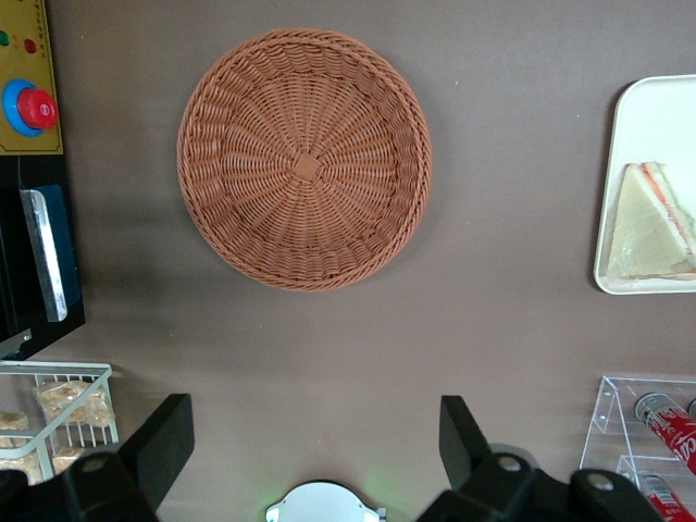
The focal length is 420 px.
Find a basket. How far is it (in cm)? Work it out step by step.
Pixel: (306, 154)
Endpoints: (304, 29), (304, 290)
Apparent size = 290 - 29 = 261 px
Actual size ≈ 29.1 cm
Distance = focal length * actual size / apparent size = 420 * 29.1 / 261 = 46.8 cm
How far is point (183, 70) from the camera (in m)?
0.502
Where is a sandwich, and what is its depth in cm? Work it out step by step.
Pixel: (654, 241)
Endpoints: (651, 162), (651, 276)
Apparent size = 276 - 162 = 114 px
Actual size ≈ 14.0 cm
Distance = focal length * actual size / apparent size = 420 * 14.0 / 114 = 51.6 cm
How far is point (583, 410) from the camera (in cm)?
62.4
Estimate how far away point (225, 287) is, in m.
0.589
